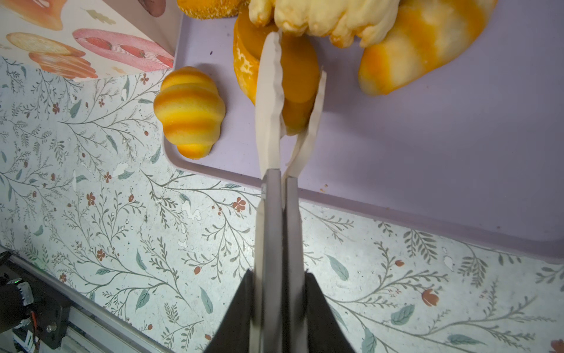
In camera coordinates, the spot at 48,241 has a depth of 318 millimetres.
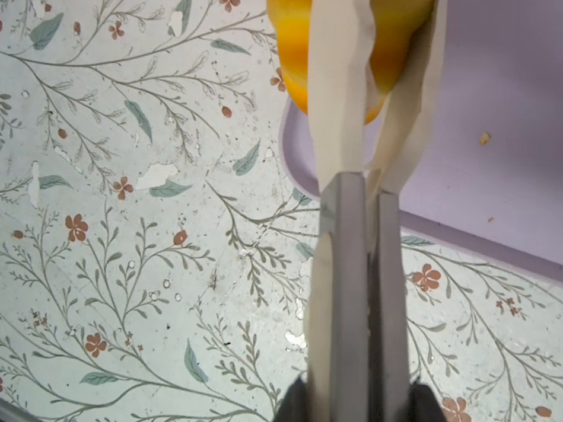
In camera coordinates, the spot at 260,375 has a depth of 269 millimetres.
